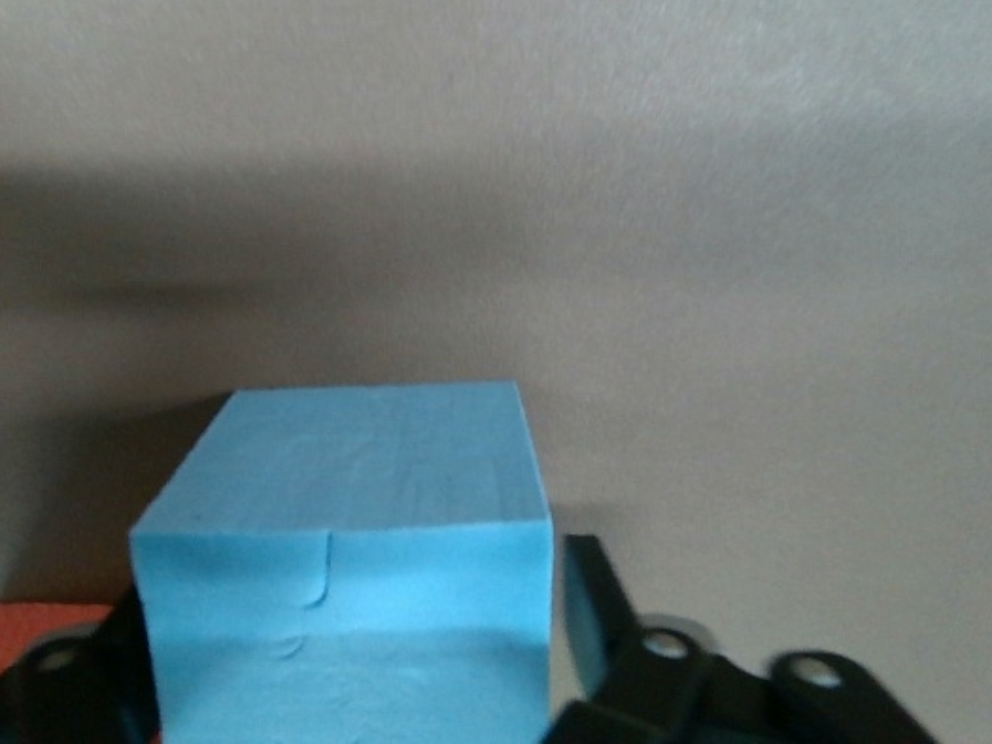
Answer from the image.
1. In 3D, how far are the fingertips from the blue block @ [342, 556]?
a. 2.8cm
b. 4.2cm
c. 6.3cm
c
